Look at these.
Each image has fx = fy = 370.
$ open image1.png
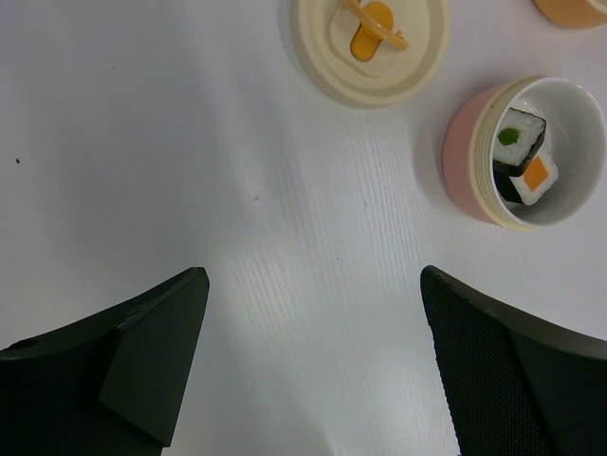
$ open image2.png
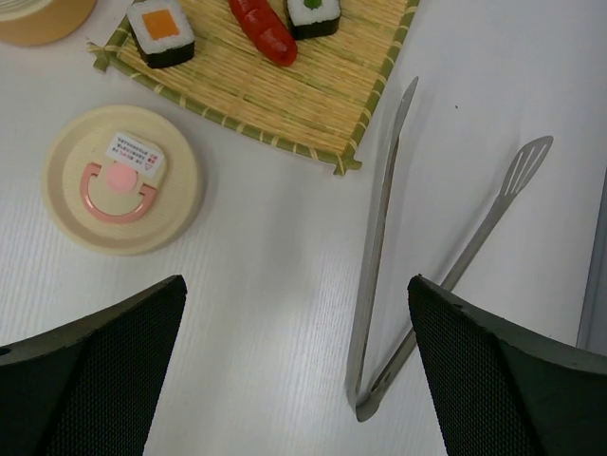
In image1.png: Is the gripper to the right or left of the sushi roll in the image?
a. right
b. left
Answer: b
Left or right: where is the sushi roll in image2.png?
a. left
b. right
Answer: a
